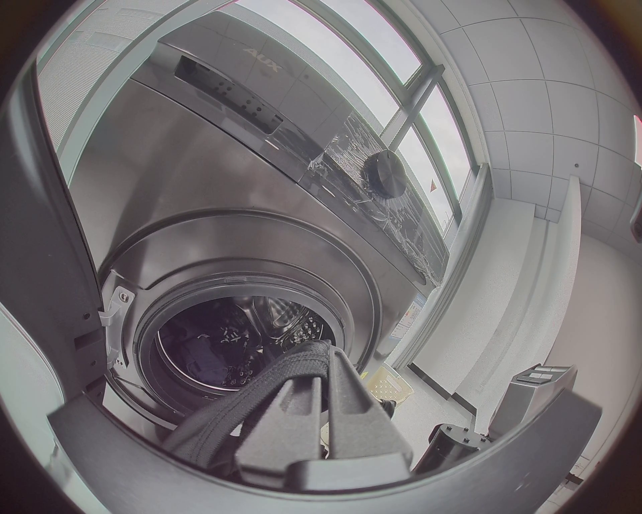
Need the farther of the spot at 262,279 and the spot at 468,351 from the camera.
spot at 468,351

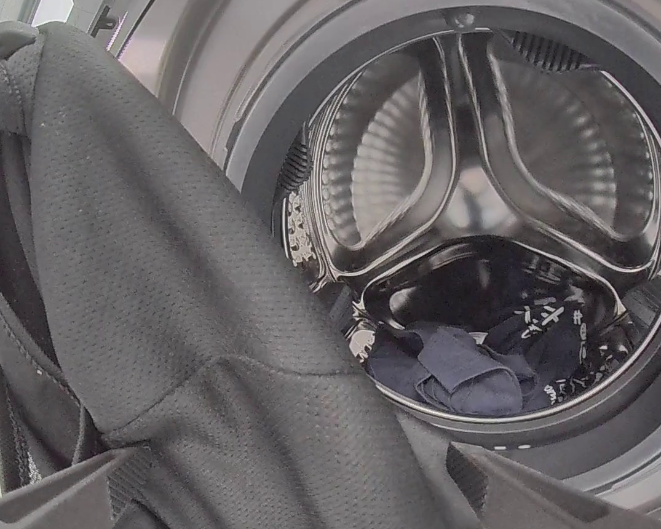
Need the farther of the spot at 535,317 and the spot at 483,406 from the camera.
spot at 535,317

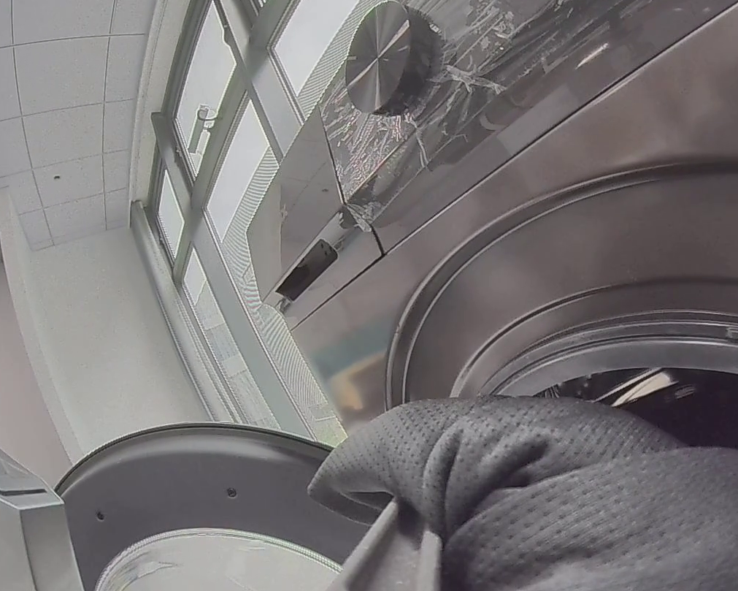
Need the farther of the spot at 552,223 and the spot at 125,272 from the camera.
spot at 125,272

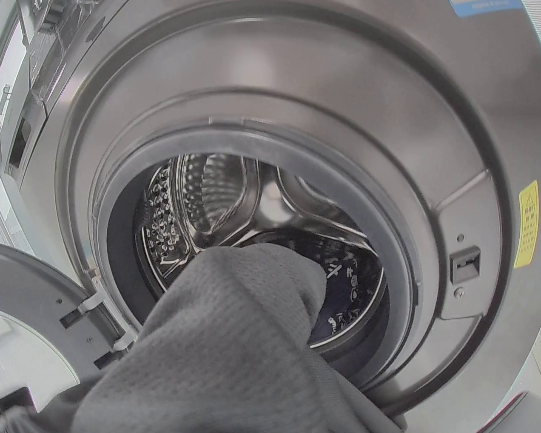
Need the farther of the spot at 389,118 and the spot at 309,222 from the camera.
spot at 309,222

